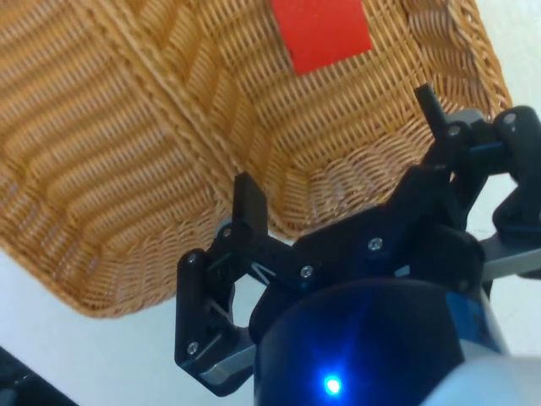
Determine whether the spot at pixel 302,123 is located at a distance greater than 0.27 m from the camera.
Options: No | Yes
Yes
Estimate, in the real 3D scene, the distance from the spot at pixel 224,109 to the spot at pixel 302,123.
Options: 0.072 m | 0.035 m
0.072 m
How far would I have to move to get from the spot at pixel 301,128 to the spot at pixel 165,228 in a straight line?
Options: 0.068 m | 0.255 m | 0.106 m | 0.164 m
0.164 m
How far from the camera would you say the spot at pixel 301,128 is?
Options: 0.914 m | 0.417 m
0.417 m
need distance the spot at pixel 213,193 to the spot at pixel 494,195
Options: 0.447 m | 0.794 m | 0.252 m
0.252 m
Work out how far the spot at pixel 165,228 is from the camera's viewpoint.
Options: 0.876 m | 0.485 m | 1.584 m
0.485 m
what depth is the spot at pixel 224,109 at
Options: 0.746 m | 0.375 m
0.375 m
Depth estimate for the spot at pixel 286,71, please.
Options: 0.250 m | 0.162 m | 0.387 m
0.387 m
